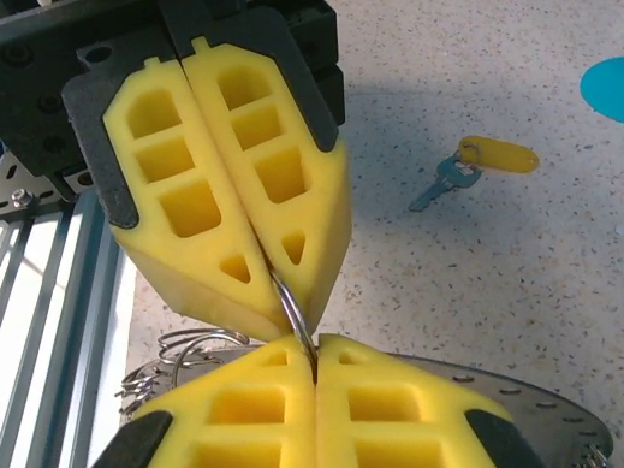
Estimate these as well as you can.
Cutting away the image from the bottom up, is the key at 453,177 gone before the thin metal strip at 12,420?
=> no
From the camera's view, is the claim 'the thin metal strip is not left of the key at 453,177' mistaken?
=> yes
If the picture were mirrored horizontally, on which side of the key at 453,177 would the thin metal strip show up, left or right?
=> right
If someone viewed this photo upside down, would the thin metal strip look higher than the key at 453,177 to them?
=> yes
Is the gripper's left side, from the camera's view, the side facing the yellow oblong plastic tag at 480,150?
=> no
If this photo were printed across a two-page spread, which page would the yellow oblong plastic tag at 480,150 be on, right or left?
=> right
